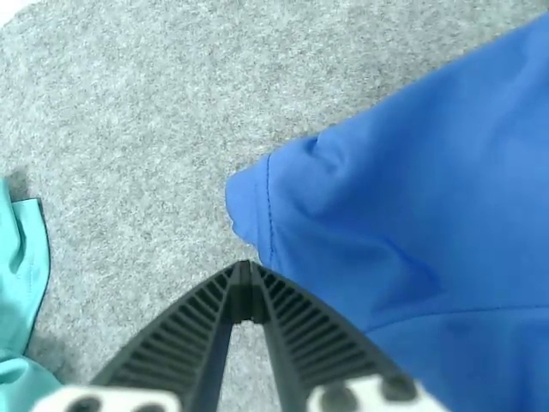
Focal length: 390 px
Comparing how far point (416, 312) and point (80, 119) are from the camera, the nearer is point (416, 312).
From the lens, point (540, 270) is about 17 cm away.
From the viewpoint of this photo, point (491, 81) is 18 cm away.
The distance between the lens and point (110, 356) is 23 cm.
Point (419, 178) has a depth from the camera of 19 cm.
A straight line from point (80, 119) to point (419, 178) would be 24 cm long.
